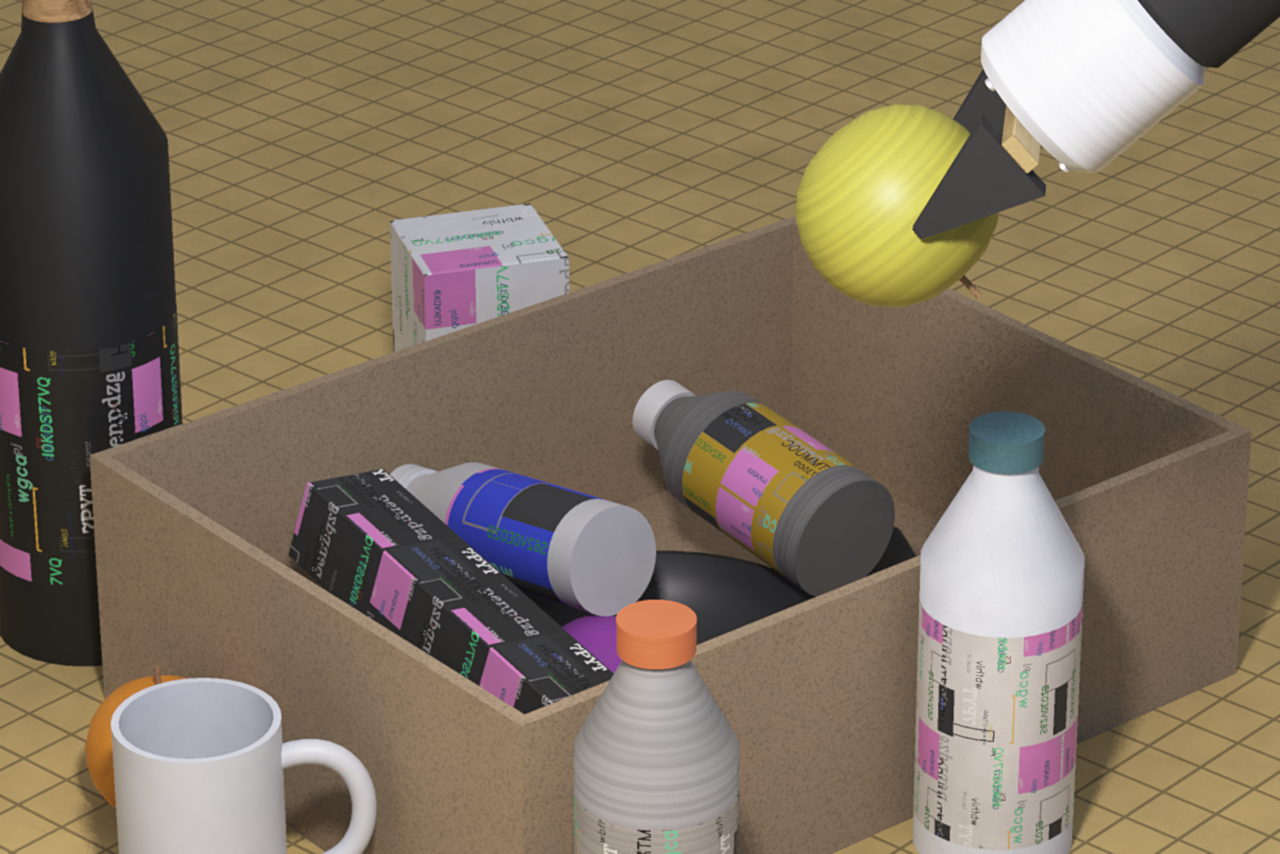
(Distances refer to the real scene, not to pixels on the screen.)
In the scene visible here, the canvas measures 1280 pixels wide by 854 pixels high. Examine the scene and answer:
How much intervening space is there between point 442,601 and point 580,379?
254 millimetres

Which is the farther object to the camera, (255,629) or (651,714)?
(255,629)

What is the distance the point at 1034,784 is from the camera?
1869mm

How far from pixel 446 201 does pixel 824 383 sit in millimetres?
379

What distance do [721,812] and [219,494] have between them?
0.378 meters

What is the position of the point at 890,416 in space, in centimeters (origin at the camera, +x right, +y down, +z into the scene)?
(11.8, -0.5, 217.3)

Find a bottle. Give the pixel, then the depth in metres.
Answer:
(767, 485), 2.004 metres

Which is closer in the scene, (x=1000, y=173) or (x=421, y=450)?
(x=1000, y=173)

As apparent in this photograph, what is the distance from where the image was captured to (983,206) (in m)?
1.590

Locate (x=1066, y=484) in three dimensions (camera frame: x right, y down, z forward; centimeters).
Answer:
(19.3, 2.6, 208.6)

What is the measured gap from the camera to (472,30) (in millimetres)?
2743

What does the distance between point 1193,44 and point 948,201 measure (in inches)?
3.93

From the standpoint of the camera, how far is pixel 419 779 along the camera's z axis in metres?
1.832

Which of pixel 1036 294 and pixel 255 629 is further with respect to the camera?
pixel 1036 294

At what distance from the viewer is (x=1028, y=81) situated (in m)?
1.594

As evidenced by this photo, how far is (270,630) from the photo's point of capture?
189.1 centimetres

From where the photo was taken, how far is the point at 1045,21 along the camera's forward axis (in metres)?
1.596

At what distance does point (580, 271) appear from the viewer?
2430mm
